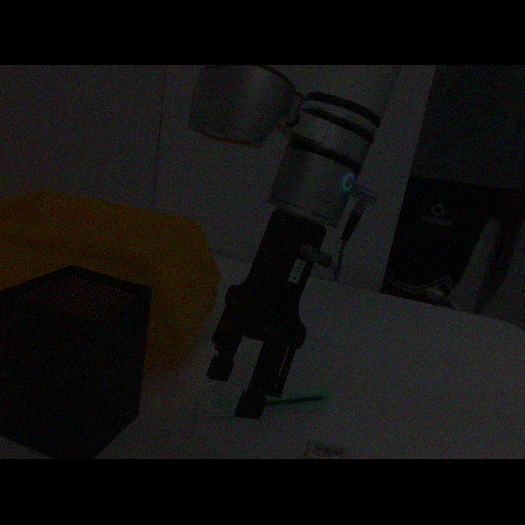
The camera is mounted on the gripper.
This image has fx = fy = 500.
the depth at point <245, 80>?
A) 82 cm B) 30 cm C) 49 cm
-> B) 30 cm
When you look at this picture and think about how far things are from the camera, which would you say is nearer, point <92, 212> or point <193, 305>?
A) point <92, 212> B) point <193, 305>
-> B) point <193, 305>
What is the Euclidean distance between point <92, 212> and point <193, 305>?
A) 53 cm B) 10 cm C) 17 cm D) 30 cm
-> C) 17 cm
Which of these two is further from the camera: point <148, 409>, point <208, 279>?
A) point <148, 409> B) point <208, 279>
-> B) point <208, 279>
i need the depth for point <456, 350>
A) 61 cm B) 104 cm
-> A) 61 cm
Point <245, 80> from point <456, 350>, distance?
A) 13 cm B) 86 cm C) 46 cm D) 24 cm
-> C) 46 cm
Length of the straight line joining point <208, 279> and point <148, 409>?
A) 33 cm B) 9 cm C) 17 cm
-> C) 17 cm
